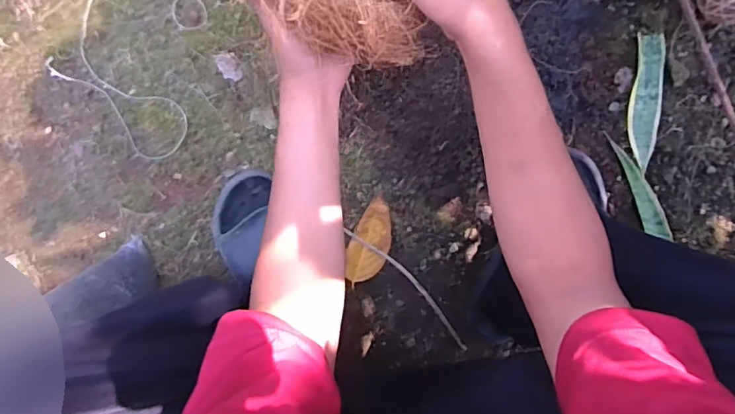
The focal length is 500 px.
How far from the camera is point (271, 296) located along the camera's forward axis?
0.400 metres

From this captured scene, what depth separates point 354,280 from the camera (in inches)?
26.80

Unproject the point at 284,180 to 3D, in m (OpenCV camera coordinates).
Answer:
(-0.068, -0.021, 0.414)

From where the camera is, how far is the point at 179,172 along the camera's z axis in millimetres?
655

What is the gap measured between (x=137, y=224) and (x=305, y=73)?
40.0 centimetres

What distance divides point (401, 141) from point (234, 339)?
0.367 meters

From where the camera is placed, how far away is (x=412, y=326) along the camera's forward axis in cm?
69.4

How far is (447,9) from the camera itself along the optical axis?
0.312 meters

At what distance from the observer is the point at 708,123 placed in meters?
0.627

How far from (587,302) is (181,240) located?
51.2cm

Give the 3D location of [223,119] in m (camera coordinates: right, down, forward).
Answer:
(-0.184, -0.112, 0.646)

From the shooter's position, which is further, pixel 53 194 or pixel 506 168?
pixel 53 194

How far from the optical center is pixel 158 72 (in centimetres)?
64.0

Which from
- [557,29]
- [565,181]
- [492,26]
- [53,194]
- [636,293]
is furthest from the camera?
[53,194]

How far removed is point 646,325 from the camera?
0.345 metres

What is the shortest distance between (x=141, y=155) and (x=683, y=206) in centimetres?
70.0

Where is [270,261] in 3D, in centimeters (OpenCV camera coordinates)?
(-7.8, 4.4, 40.4)

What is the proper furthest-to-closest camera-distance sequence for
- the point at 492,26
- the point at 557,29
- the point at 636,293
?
the point at 557,29 > the point at 636,293 > the point at 492,26

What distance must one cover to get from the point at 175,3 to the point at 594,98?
0.537m

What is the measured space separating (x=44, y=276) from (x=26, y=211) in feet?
0.299

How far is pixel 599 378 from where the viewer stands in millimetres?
322

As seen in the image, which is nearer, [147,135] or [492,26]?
[492,26]

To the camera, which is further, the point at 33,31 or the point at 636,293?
the point at 33,31
